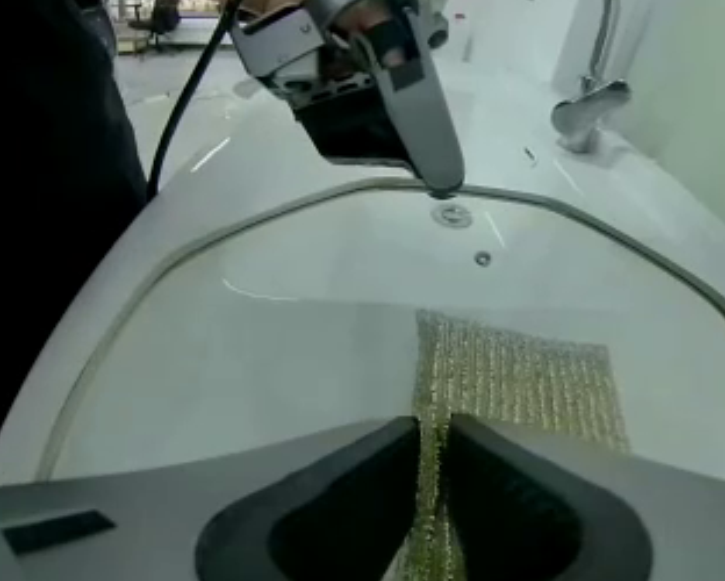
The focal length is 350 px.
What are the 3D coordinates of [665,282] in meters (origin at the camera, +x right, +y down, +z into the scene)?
(0.181, 0.000, 0.164)

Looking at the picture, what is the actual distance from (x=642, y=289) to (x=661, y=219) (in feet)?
0.72

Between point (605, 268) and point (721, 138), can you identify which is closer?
point (605, 268)

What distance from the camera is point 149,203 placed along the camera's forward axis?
9.72 inches

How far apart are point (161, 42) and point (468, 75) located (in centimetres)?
425.9

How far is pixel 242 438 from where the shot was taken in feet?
0.49

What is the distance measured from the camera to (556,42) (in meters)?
0.53

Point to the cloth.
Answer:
(503,375)

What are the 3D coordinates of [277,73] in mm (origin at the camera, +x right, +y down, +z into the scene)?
(-57, -131, 194)

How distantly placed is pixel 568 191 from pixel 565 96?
1.274 ft

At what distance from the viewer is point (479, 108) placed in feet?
1.93

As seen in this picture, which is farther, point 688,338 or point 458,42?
point 458,42

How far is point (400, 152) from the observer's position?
0.21 metres

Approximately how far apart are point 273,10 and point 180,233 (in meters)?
0.16

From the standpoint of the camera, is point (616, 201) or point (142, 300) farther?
point (616, 201)

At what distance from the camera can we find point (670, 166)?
426 millimetres

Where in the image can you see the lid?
(247, 326)

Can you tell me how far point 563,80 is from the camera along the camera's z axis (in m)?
0.56

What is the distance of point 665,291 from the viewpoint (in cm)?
16.2
